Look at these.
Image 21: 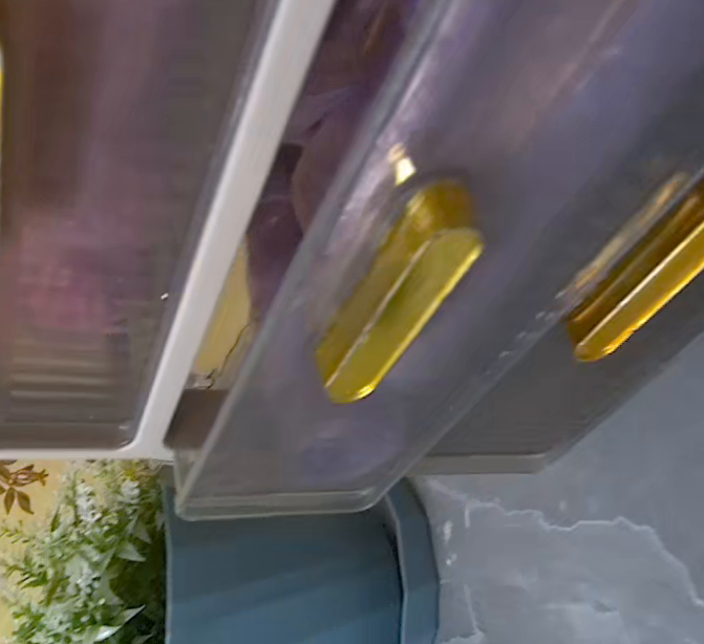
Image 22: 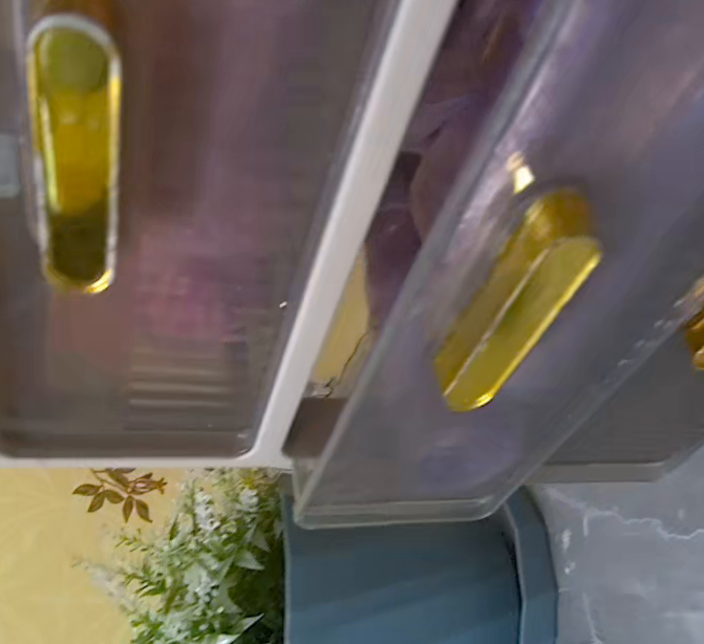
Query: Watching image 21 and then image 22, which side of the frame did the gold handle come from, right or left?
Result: left
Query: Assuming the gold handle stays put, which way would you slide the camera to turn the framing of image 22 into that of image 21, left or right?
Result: right
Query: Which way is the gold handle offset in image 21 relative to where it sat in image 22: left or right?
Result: left
